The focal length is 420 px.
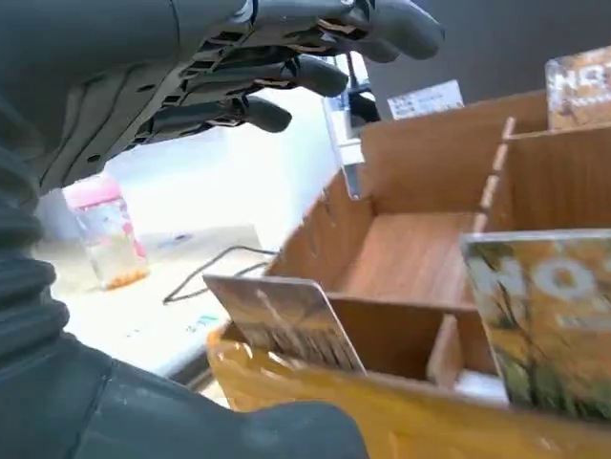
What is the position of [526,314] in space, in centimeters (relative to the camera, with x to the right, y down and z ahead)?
(4.1, 1.6, 7.5)

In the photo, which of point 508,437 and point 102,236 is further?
point 102,236

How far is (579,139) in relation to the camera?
0.162 m

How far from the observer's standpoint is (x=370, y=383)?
0.114 metres

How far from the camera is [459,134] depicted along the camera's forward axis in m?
0.217

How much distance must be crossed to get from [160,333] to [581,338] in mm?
272

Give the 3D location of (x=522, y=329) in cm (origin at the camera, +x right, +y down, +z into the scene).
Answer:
(4.2, 1.9, 7.7)

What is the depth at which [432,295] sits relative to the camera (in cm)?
18.6

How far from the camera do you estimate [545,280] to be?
69mm

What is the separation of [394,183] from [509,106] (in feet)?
0.245

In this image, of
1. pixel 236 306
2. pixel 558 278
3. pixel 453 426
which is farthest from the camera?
pixel 236 306

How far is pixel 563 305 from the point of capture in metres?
0.070

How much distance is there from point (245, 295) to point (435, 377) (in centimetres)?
6.0

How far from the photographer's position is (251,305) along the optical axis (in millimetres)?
132

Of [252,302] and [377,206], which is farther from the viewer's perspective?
[377,206]

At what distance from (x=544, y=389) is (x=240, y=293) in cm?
8.6

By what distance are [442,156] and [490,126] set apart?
29 millimetres

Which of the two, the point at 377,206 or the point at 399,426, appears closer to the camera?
the point at 399,426

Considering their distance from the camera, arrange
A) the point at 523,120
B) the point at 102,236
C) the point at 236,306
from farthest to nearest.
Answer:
1. the point at 102,236
2. the point at 523,120
3. the point at 236,306

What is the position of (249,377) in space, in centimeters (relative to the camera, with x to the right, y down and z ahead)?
(-1.9, 5.1, 14.6)

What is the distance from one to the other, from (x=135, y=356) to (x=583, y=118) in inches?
11.00

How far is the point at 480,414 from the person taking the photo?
9.3cm

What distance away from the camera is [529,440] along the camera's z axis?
0.086 meters
